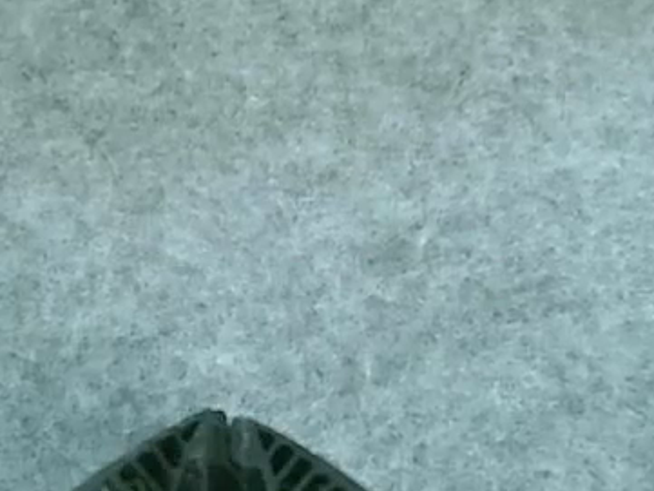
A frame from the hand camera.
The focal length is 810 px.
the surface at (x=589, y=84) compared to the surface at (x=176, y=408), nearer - the surface at (x=176, y=408)
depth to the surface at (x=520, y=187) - 7.3 in
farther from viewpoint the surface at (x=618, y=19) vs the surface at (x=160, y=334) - the surface at (x=618, y=19)
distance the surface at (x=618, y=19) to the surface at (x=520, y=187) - 2.0 in
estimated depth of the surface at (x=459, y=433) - 6.5 in
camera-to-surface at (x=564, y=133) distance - 7.5 in
